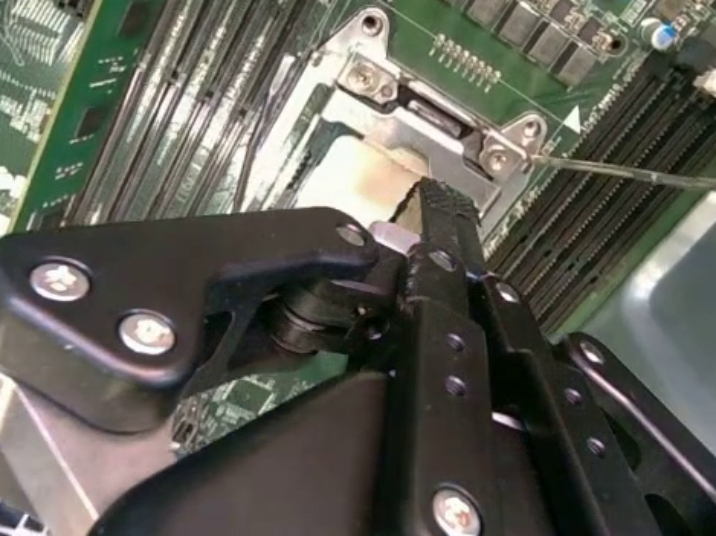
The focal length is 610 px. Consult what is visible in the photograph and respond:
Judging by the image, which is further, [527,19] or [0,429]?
[527,19]

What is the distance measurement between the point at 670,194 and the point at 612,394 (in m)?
0.107

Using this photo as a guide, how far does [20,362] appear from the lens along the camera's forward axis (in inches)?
2.66

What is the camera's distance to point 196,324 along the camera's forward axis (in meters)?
0.076

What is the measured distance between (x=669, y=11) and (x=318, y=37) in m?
0.096

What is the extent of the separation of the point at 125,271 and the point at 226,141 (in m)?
0.109

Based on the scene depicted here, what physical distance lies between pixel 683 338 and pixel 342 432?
0.144 m

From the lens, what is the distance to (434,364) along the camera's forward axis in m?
0.084

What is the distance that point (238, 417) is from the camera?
9.43 inches

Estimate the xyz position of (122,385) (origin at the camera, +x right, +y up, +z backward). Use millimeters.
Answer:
(-25, -12, -66)

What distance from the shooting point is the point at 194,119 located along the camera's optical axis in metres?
0.176

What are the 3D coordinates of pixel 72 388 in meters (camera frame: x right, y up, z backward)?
(-0.031, -0.013, -0.067)

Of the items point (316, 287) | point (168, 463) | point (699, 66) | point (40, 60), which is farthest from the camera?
point (40, 60)

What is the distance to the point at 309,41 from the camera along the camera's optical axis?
16.5 cm

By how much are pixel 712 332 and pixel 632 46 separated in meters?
0.085

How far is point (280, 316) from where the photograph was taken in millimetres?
108

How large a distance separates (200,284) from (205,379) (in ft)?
0.065

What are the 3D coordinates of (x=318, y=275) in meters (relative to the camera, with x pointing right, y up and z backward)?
(-0.007, -0.001, -0.104)

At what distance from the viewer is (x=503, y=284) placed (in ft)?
0.439

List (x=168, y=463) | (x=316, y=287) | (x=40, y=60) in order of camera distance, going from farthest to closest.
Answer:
(x=40, y=60)
(x=316, y=287)
(x=168, y=463)

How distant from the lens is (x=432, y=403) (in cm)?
7.6

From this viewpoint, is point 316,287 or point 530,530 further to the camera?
point 316,287

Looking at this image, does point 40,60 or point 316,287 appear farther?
point 40,60
